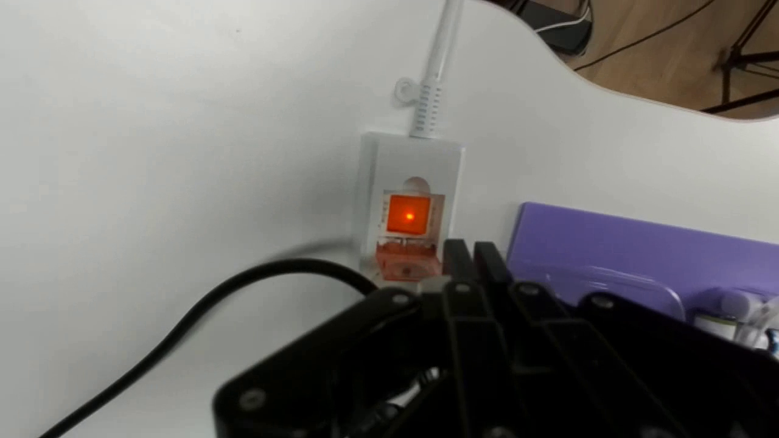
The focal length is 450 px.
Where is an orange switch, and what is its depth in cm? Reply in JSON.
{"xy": [409, 207], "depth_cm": 25.2}
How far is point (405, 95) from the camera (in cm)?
24.7
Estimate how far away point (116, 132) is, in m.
0.223
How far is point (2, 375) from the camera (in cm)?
24.0
